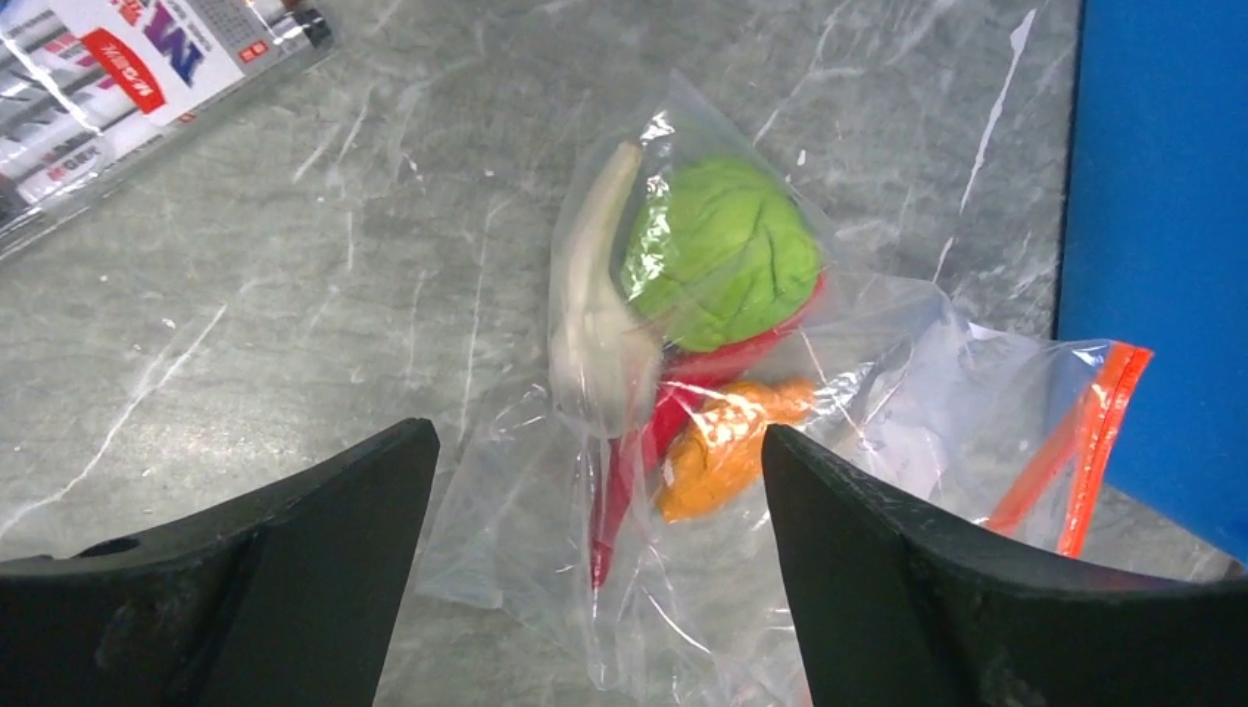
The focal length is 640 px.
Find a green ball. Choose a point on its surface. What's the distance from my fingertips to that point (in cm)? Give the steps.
Where the fingertips would meet: pixel (596, 432), depth ≈ 14.9 cm
Green ball: pixel (721, 254), depth ≈ 20.6 cm
Forward = object depth − fingertip depth = 20.6 − 14.9 = 5.7 cm
Right of the fingertips ≈ 3.8 cm
Down from the fingertips ≈ -5.1 cm
Straight-line distance = √(forward² + right² + down²) = √(5.7² + 3.8² + (-5.1)²) = 8.5 cm
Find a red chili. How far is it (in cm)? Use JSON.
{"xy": [704, 371], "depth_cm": 25.5}
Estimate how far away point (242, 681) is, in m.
0.08
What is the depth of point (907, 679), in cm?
7.6
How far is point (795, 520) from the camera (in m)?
0.12
